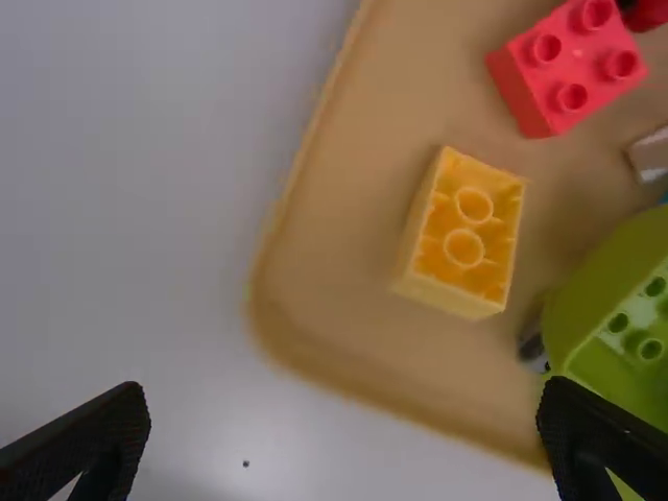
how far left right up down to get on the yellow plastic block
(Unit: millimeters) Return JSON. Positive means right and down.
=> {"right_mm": 39, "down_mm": -18}
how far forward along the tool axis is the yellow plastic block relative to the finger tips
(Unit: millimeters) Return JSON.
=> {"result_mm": 55}
